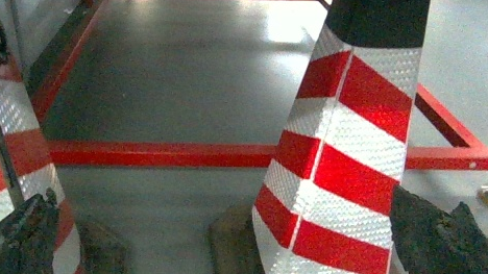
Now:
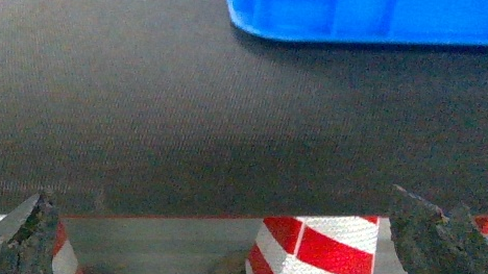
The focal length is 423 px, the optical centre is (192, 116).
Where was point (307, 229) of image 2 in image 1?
[326, 147]
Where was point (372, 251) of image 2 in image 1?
[399, 177]
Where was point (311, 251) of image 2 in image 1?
[330, 174]
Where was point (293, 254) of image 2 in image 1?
[309, 179]
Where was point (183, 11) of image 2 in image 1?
out of view
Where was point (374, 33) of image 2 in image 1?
out of view
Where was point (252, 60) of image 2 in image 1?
out of view
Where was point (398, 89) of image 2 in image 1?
out of view
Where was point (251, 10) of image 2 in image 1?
out of view
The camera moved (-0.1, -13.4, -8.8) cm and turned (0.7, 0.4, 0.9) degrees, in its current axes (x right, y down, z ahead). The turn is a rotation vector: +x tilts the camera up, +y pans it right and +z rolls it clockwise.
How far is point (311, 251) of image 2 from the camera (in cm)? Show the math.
Match in image 1: (330, 174)
Lens distortion: small
Without the rotation = (330, 174) rotated by (-0.7, -0.4, -0.9) degrees = (328, 177)
Shift in y = 177 - 251 = -74 px
Pixels from centre = 177 - 116 = 61 px
Depth = (focal length * move down - pixels from centre * move ahead) / shift = (423 * (-13.4) - 61 * (-8.8)) / (-74) = (-5668.2 - (-536.8)) / (-74) = -5131.4 / (-74) = 69.3 cm
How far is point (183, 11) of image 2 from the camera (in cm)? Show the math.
Match in image 1: out of view, so can't triangulate
Depth ≈ 29.9 cm
